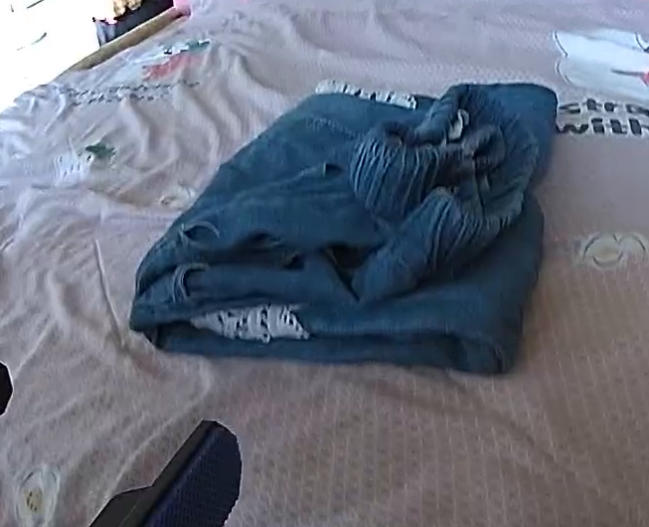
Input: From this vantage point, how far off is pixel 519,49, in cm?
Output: 48.6
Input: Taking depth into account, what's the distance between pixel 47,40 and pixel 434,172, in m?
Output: 1.750
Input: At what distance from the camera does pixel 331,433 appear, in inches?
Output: 8.7
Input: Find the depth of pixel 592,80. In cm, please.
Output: 41.0
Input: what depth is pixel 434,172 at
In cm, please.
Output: 24.4
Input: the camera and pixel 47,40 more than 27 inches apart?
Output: yes
